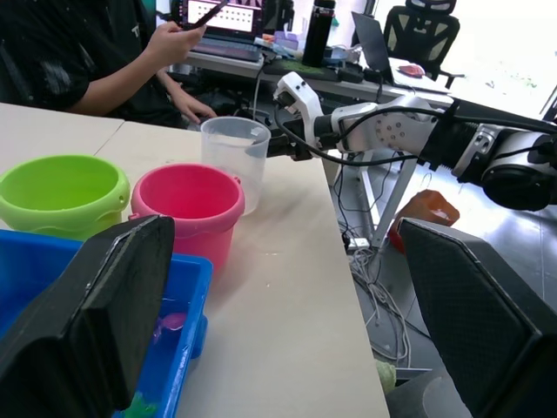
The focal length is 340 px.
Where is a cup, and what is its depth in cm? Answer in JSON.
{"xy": [235, 147], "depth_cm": 43.0}
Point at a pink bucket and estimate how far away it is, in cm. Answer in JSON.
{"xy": [207, 191], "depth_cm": 38.0}
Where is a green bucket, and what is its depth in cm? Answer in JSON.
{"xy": [36, 191], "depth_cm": 34.8}
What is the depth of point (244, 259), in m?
0.412
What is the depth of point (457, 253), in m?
0.074
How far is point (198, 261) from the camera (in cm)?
27.8
